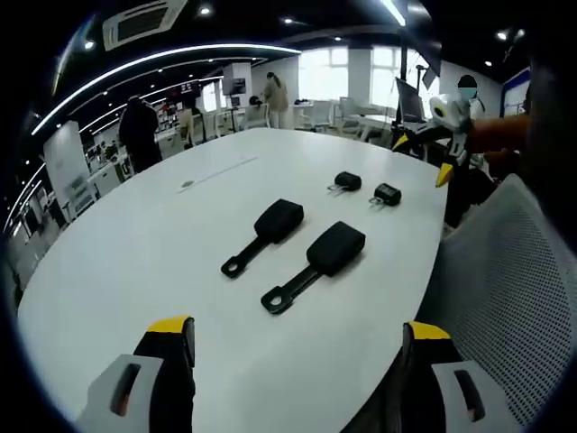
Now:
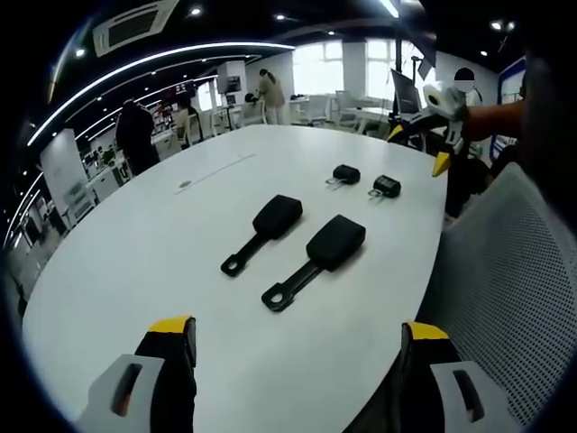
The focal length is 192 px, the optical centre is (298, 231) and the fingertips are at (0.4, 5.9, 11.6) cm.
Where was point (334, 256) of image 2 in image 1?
[333, 261]
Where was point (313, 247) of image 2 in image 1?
[313, 252]
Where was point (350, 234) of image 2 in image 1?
[350, 241]
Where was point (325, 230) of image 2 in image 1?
[326, 236]
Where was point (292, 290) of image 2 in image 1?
[291, 294]
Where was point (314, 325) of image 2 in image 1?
[312, 329]
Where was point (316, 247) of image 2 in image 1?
[316, 252]
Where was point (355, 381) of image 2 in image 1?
[354, 382]
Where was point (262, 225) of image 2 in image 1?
[264, 229]
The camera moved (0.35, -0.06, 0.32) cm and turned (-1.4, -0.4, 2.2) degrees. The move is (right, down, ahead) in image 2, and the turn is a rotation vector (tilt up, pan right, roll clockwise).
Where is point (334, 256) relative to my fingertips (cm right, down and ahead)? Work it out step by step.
Same point in image 1: (333, 261)
Lens distortion: small
Corrected for the turn = (333, 261) rotated by (1.4, 0.4, -2.2) degrees = (335, 255)
Disparity in x = 335 - 334 = 1 px, too small to triangulate
Depth ≈ 22.8 cm
Right of the camera = (x - centre x) × depth / focal length = (334 - 298) × 22.8 / 192 = 4.3 cm
Down from the camera = (y - centre y) × depth / focal length = (256 - 231) × 22.8 / 192 = 3.0 cm
Offset = (right, down, depth) - fingertips = (4.3, 3.0, 22.8) - (0.4, 5.9, 11.6) = (3.9, -2.9, 11.2) cm
Between the fingers? no
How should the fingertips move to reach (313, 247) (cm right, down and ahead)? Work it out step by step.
Same point in image 1: (313, 252)
Lens distortion: small
Corrected for the turn = (313, 252) rotated by (1.4, 0.4, -2.2) degrees = (315, 247)
Disparity in x = 315 - 313 = 2 px, too small to triangulate
Depth ≈ 24.2 cm
Right of the camera = (x - centre x) × depth / focal length = (313 - 298) × 24.2 / 192 = 1.9 cm
Down from the camera = (y - centre y) × depth / focal length = (247 - 231) × 24.2 / 192 = 2.0 cm
Offset = (right, down, depth) - fingertips = (1.9, 2.0, 24.2) - (0.4, 5.9, 11.6) = (1.5, -3.9, 12.6) cm
Between the fingers? no
